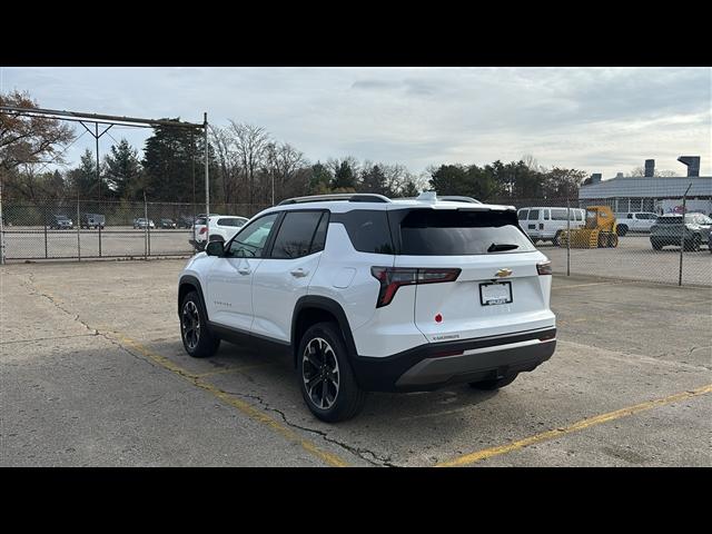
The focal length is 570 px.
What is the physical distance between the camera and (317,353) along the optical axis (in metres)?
4.73

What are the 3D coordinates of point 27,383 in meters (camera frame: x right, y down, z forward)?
(-3.35, 1.18, 5.82)

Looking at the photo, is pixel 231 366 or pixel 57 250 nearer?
pixel 231 366

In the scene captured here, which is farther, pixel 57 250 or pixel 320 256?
pixel 57 250

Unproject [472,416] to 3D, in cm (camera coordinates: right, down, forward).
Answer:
(99, 127, 486)

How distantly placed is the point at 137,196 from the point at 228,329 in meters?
61.9

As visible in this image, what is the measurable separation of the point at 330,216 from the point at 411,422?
6.08 ft

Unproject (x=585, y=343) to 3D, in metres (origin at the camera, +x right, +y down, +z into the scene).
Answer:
(3.13, 1.04, 7.79)

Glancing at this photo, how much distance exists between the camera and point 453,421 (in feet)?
15.6

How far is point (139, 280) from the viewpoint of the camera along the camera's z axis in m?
15.2

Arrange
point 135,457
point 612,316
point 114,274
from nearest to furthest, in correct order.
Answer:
point 135,457 < point 612,316 < point 114,274

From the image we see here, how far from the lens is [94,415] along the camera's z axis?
485 centimetres

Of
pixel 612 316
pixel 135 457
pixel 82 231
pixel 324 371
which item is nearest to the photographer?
pixel 135 457

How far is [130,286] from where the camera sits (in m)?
13.9

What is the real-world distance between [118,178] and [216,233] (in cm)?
4889

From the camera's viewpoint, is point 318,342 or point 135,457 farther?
point 318,342

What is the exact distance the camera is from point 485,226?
467cm

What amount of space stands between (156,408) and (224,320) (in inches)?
53.9

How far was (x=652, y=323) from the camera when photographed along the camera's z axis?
9.24 meters

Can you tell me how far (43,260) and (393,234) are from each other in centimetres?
2045

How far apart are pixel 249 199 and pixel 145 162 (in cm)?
1345

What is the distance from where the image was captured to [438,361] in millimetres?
4066

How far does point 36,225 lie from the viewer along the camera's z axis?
110 ft
